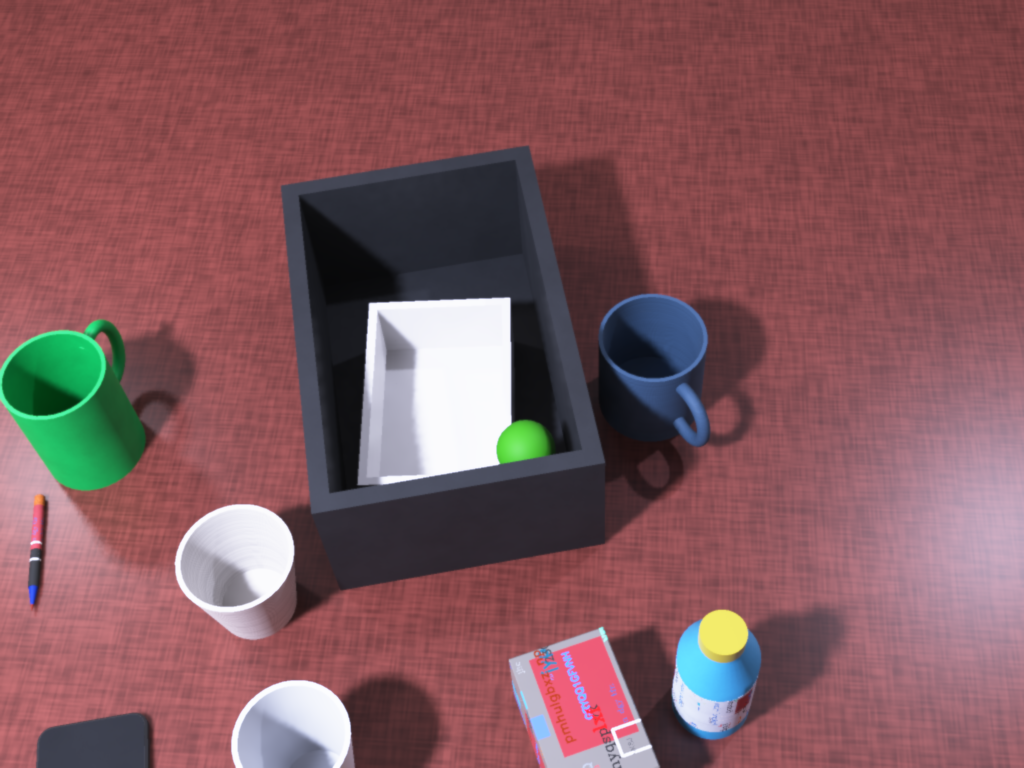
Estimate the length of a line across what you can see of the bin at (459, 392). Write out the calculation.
Physical size ≈ 11.3 cm
Edge pixels: (364, 394), (513, 391)
Size in pixels = √((513 - 364)² + (394 - 391)²) = 149 px
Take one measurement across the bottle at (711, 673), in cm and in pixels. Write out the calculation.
Physical size ≈ 5.1 cm
Edge pixels: (675, 668), (756, 680)
Size in pixels = √((756 - 675)² + (680 - 668)²) = 82 px
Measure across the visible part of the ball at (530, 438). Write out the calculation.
Physical size ≈ 4.0 cm
Edge pixels: (496, 444), (551, 435)
Size in pixels = √((551 - 496)² + (444 - 435)²) = 56 px
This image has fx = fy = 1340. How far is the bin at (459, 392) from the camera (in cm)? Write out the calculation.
Distance from the camera = focal length × physical size / size in pixels = 1340 × 11.3 / 149 = 101.6 cm
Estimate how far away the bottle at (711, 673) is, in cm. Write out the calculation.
Distance from the camera = focal length × physical size / size in pixels = 1340 × 5.1 / 82 = 83.3 cm
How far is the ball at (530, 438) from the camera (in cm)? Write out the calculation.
Distance from the camera = focal length × physical size / size in pixels = 1340 × 4.0 / 56 = 95.7 cm
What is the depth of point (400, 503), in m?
0.900
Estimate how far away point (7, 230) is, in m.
1.210
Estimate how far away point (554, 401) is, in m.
1.070
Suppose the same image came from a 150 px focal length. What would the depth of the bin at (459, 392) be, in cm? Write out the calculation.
Distance from the camera = focal length × physical size / size in pixels = 150 × 11.3 / 149 = 11.4 cm
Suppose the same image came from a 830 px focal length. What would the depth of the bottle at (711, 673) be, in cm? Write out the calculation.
Distance from the camera = focal length × physical size / size in pixels = 830 × 5.1 / 82 = 51.6 cm
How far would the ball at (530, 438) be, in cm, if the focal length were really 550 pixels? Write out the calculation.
Distance from the camera = focal length × physical size / size in pixels = 550 × 4.0 / 56 = 39.3 cm
